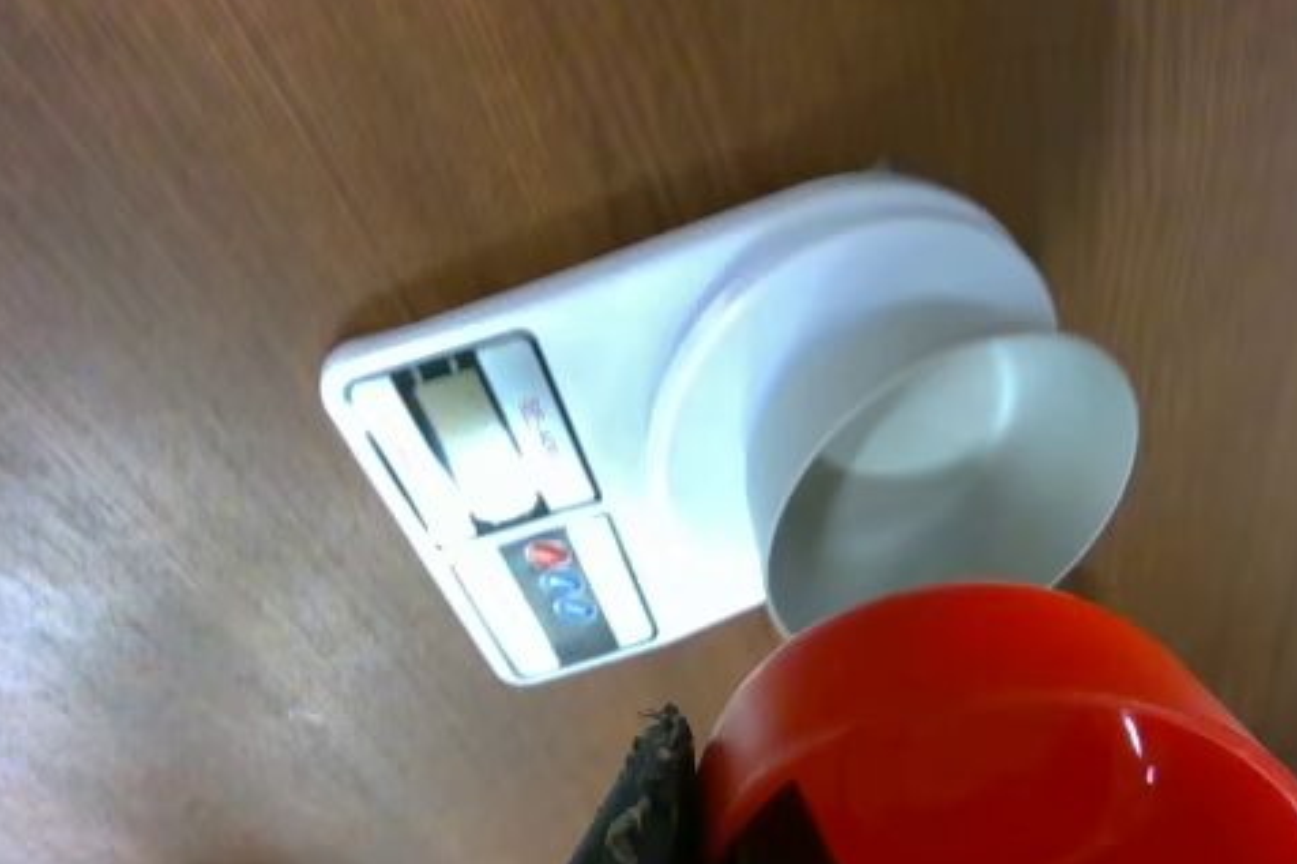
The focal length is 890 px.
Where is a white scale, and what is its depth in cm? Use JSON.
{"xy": [551, 418], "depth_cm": 26.4}
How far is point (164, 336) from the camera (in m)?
0.233
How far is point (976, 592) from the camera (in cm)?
9.2
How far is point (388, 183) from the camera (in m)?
0.230
